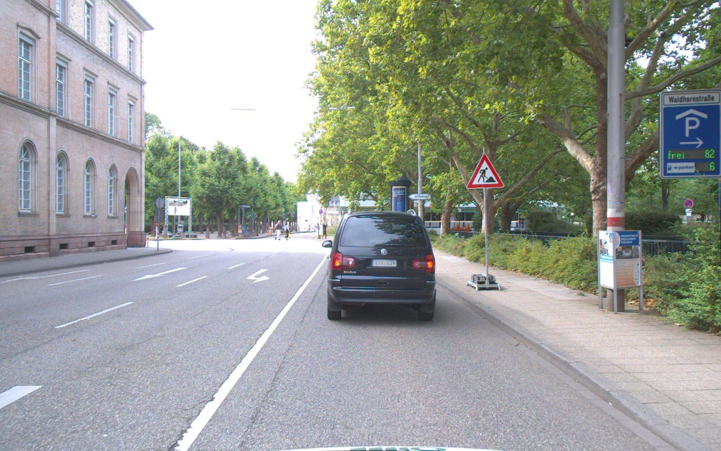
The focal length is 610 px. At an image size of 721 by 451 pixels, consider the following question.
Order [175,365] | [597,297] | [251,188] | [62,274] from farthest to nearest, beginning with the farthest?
[251,188]
[62,274]
[597,297]
[175,365]

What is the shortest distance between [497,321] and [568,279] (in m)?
4.83

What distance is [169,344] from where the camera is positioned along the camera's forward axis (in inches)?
295

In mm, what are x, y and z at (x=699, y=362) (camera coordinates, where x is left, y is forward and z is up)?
(-3520, 6416, -1413)

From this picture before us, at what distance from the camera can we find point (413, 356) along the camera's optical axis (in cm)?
711

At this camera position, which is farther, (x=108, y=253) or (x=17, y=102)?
(x=108, y=253)

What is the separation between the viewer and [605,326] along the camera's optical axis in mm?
8472

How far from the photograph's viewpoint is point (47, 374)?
5960mm

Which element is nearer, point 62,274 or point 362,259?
point 362,259

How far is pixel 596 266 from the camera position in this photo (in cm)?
1240

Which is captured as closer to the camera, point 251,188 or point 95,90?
point 95,90

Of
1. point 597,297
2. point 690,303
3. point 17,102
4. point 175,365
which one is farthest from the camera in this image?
point 17,102

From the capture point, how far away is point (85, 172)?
30.5 m

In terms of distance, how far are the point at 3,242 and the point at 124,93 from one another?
50.7 ft

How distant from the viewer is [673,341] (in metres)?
7.48

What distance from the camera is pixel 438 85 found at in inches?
866

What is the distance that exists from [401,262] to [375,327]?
1.05 m

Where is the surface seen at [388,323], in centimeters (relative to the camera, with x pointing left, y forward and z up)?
(-33, 945, -151)

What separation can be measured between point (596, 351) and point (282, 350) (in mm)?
3697

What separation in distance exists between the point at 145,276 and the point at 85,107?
56.2 feet

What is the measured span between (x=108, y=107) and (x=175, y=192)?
32.1m

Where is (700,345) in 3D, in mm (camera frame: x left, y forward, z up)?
(-3999, 7249, -1406)

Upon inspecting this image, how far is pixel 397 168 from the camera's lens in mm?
38497
